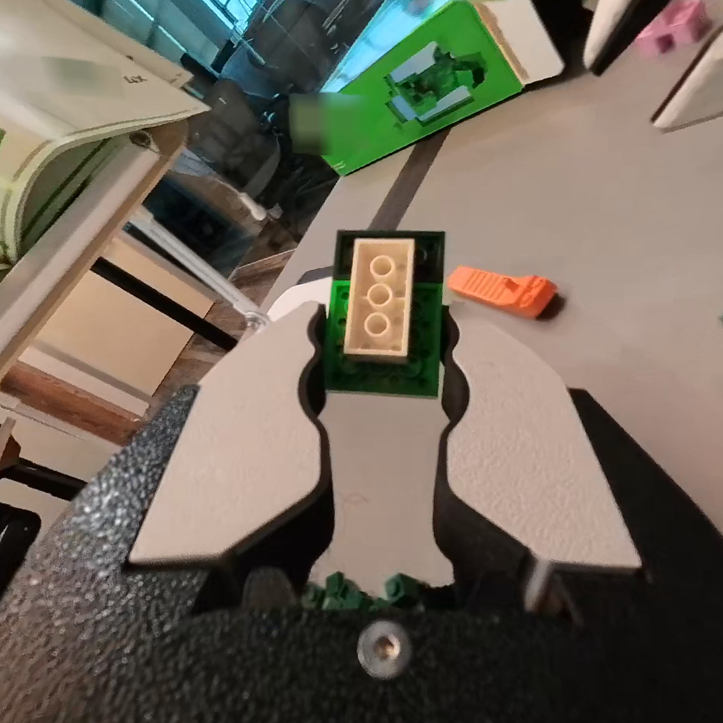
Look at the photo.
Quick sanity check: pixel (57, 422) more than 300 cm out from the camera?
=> No.
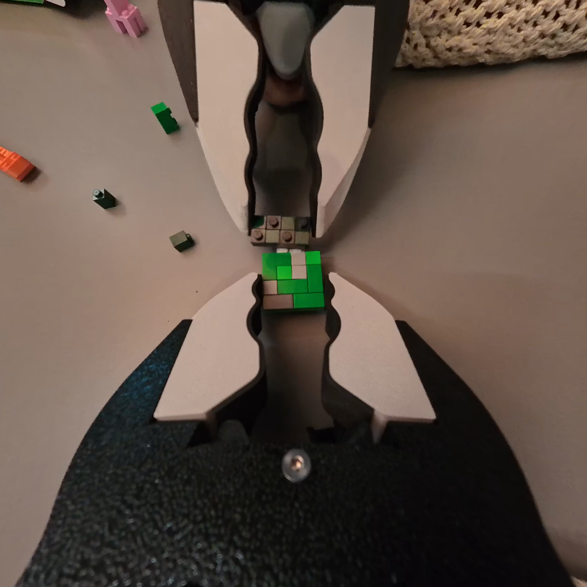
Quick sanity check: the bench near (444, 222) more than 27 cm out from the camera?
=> No.
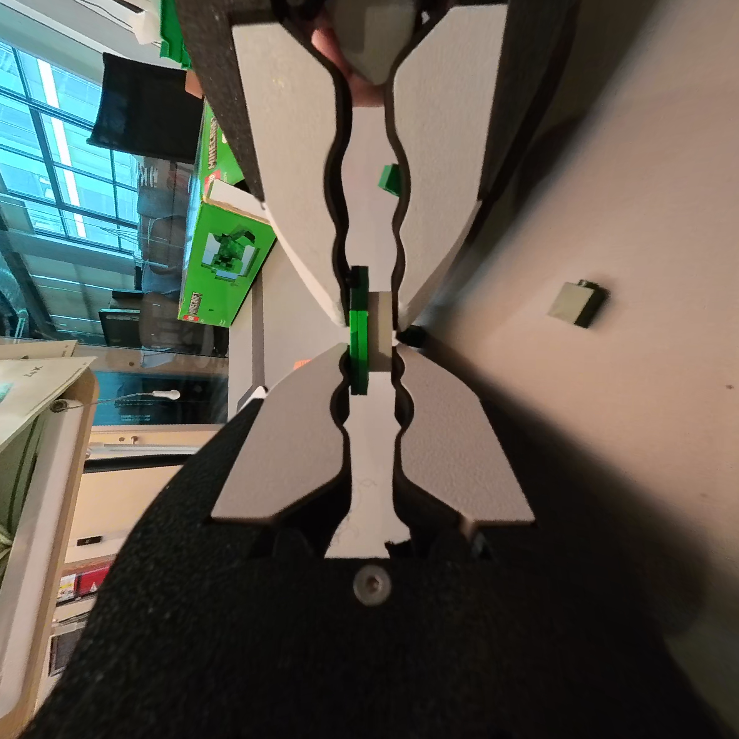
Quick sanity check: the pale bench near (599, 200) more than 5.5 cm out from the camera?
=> Yes.
